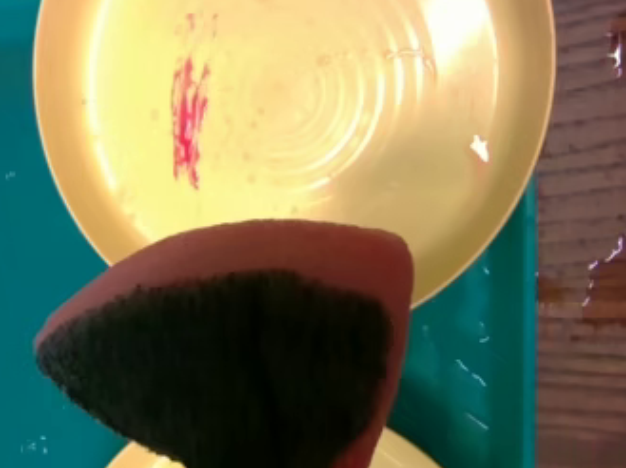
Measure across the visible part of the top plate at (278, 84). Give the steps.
True size ~ 18.3 cm
Edge pixels: (40, 127), (545, 127)
Apparent size = 545 - 40 = 505 px
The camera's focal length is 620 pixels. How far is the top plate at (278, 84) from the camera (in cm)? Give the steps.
Depth = focal length * true size / apparent size = 620 * 18.3 / 505 = 22.5 cm
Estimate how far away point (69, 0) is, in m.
0.23
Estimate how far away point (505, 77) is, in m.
0.21
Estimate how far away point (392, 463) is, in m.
0.24
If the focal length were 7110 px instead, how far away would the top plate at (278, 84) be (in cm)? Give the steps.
Depth = focal length * true size / apparent size = 7110 * 18.3 / 505 = 257.6 cm
